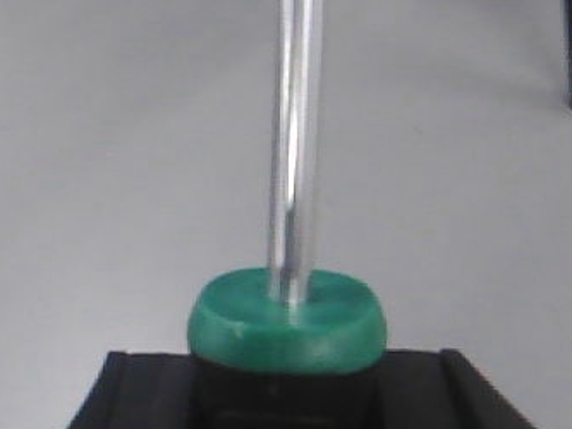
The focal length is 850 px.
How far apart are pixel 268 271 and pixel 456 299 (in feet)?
3.994

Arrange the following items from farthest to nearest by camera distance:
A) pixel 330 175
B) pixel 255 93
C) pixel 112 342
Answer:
pixel 255 93 → pixel 330 175 → pixel 112 342

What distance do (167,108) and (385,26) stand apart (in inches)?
16.84

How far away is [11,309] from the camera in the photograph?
1340 mm

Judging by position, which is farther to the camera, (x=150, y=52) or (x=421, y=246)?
(x=150, y=52)

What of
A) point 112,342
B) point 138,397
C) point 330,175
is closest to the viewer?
point 138,397

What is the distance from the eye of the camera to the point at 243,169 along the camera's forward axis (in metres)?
1.445

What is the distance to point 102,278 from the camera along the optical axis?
1356 millimetres

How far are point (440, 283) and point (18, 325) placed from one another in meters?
0.651

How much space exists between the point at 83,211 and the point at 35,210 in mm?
81

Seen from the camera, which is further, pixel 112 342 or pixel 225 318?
pixel 112 342

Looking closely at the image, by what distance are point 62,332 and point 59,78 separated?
50.5 cm

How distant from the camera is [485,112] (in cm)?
145.5

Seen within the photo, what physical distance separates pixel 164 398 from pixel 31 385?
4.130ft

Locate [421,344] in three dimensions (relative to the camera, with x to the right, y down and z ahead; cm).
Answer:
(19.7, 19.0, 125.7)

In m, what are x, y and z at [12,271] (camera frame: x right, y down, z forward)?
(-0.438, 0.092, 1.373)

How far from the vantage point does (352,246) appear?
1.342 meters

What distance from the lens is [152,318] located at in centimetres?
131.8

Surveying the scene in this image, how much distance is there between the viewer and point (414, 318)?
127.6 centimetres

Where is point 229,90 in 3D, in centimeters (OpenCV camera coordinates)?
(-10.4, -22.5, 153.0)

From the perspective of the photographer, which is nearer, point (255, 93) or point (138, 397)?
point (138, 397)

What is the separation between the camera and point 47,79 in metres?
1.566

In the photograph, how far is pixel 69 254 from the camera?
4.535ft
